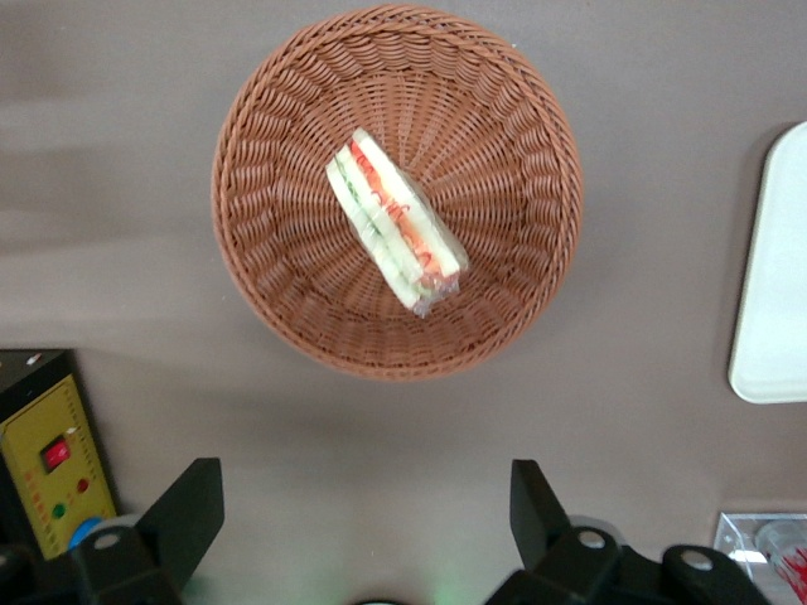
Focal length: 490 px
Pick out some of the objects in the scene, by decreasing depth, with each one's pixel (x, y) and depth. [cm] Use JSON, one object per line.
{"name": "white plastic tray", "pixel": [768, 364], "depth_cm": 47.8}
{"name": "yellow black control box", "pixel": [54, 487], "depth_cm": 47.4}
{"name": "brown wicker basket", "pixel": [452, 102], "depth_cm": 39.2}
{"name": "wrapped sandwich", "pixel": [418, 256], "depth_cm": 33.3}

